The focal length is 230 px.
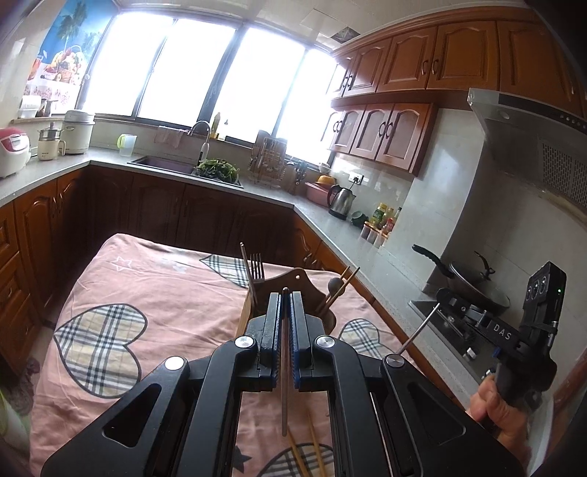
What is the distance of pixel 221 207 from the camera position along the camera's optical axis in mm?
1360

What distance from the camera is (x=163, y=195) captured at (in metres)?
1.216

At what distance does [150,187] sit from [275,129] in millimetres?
1256

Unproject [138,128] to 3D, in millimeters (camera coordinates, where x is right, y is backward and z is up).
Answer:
(-1169, -1406, 913)

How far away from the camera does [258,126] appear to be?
186.6 centimetres

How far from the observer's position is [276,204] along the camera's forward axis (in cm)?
144.7

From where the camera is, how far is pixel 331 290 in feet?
1.271

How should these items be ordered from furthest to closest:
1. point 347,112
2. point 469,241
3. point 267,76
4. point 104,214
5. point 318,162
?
1. point 318,162
2. point 267,76
3. point 347,112
4. point 104,214
5. point 469,241

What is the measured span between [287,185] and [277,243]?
1.796ft

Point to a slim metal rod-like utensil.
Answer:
(284, 389)

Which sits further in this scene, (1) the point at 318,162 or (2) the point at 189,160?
(1) the point at 318,162

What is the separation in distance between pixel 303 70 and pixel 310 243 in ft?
5.671

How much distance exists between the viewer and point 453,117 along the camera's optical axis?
2.414 feet

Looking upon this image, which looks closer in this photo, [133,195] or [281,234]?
[133,195]

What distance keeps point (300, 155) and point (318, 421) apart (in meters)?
2.118

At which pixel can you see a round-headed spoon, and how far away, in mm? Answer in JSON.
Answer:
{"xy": [333, 283], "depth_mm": 388}

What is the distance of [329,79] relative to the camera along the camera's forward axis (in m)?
1.639

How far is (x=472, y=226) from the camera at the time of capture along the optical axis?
0.737m

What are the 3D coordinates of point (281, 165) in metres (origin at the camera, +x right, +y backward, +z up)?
(-0.010, -1.725, 0.596)
